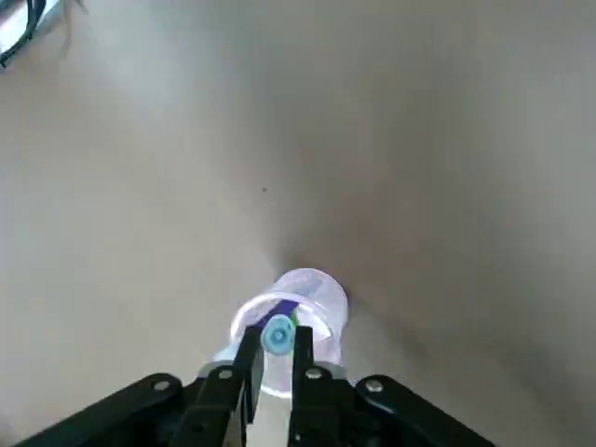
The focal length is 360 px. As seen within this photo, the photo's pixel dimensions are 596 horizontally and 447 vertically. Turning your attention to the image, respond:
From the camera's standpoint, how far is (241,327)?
30.0 cm

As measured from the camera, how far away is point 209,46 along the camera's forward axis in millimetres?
367

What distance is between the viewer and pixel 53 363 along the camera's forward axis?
47.5 cm

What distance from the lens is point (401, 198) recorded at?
0.348 meters

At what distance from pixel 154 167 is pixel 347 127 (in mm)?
217

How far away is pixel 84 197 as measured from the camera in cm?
42.7

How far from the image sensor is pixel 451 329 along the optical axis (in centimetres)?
35.5

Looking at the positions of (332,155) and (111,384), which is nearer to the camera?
(332,155)

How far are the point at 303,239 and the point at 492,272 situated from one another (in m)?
0.184

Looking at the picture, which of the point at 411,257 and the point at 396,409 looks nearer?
the point at 396,409

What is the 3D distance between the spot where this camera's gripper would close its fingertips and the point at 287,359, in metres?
0.153

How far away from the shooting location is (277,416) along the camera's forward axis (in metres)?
0.411

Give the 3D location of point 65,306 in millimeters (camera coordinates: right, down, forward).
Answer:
(-298, 100, 457)

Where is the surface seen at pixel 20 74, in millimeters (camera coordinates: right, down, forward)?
(-329, -181, 422)

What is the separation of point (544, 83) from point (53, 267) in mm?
568

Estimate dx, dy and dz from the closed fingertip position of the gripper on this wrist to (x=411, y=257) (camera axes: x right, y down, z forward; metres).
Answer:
(0.117, -0.022, 0.197)

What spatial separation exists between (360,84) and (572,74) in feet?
0.580

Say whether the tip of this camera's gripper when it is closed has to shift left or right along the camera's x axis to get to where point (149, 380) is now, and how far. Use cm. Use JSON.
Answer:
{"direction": "left", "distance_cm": 3.5}

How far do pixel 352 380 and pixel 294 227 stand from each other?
0.175 metres

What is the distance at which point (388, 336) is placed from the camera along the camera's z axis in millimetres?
370

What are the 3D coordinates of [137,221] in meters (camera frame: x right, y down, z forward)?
(-0.187, -0.009, 0.416)

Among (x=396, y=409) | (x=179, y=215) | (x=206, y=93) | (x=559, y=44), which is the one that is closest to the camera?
(x=396, y=409)

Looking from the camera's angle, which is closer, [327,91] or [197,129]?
[327,91]

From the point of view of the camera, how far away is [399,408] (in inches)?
3.66

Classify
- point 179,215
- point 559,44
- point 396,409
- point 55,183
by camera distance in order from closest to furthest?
point 396,409 → point 559,44 → point 179,215 → point 55,183

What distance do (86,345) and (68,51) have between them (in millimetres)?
355

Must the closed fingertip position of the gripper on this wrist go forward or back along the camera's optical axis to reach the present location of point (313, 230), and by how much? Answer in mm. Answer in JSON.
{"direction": "forward", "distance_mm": 215}
